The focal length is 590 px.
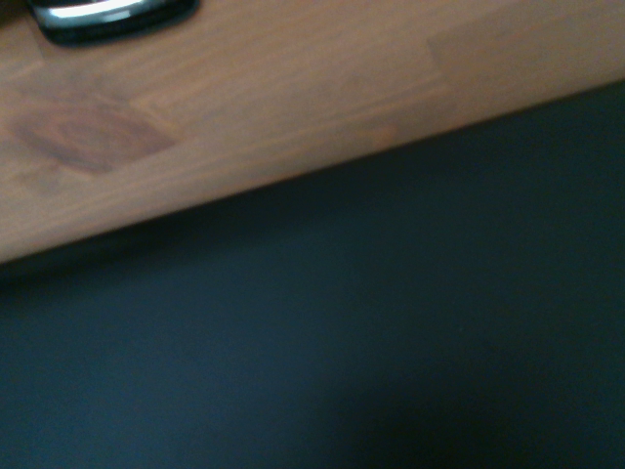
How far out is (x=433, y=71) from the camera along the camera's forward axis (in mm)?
217

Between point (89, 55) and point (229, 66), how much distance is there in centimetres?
4.9

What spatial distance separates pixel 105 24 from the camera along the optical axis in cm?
20.6

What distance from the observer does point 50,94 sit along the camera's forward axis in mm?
210

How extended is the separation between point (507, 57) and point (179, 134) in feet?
0.40

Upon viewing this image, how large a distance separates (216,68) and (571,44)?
13.1cm

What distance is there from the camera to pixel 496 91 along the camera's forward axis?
0.22 metres

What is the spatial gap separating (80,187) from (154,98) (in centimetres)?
4.2

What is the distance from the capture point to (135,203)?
8.45 inches

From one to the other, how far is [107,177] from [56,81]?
3.7cm

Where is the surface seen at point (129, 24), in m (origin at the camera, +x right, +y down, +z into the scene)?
(-0.064, -0.071, 0.207)

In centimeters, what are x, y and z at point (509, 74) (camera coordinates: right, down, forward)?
(7.2, -5.7, 21.9)

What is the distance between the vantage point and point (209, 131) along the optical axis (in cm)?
21.5

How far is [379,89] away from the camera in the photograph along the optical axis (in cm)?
21.6

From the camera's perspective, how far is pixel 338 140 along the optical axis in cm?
21.5

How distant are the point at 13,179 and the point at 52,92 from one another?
0.03 meters

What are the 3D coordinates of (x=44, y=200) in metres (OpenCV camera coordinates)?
(-0.097, -0.010, 0.215)

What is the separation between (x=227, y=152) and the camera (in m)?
0.21
